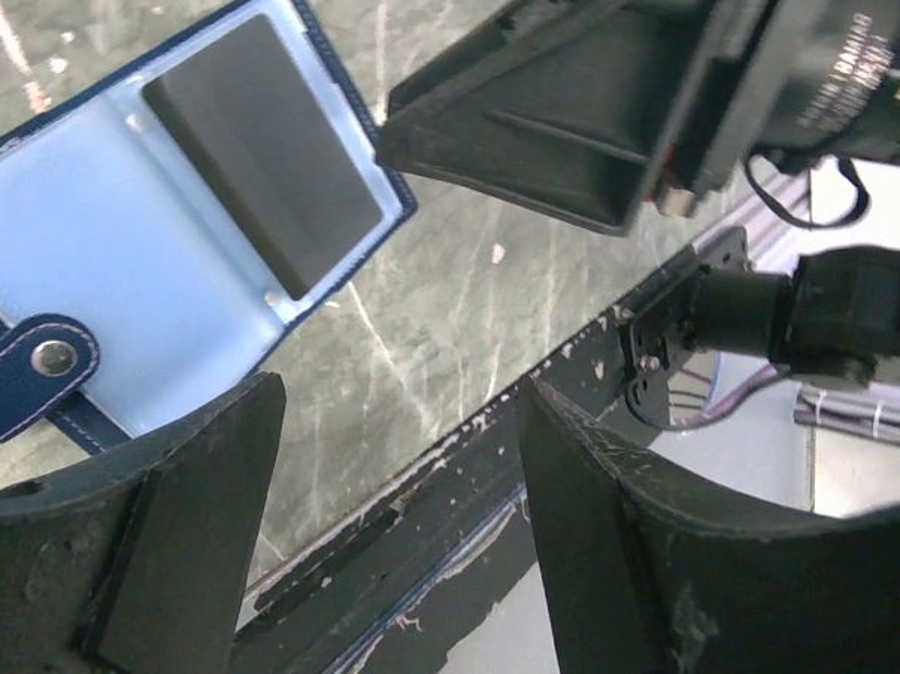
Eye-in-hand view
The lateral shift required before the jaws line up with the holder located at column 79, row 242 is ten centimetres to the left.
